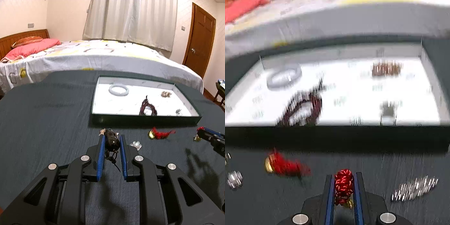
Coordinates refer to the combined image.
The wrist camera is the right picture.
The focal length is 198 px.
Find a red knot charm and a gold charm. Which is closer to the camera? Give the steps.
Red knot charm: pixel (344, 185), depth ~ 12.2 cm
Gold charm: pixel (285, 167), depth ~ 19.5 cm
Depths: 12.2 < 19.5
Closer to the camera: red knot charm
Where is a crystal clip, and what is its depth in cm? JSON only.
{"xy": [414, 188], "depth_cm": 16.2}
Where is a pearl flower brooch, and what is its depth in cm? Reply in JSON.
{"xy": [234, 179], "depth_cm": 19.7}
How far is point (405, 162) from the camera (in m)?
0.187
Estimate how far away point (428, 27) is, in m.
0.446
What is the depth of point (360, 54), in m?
0.342
